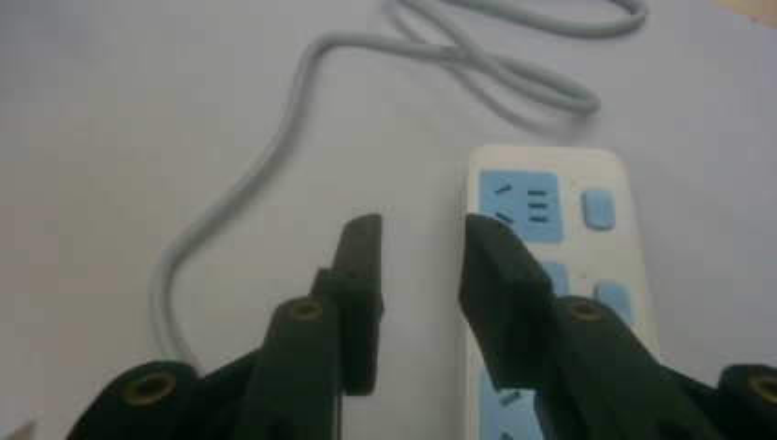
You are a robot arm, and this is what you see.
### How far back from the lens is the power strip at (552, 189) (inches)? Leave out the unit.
6.8

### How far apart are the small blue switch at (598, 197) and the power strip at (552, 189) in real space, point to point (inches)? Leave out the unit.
0.7

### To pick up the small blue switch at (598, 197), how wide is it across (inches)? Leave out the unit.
0.5

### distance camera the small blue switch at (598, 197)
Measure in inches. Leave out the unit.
6.7

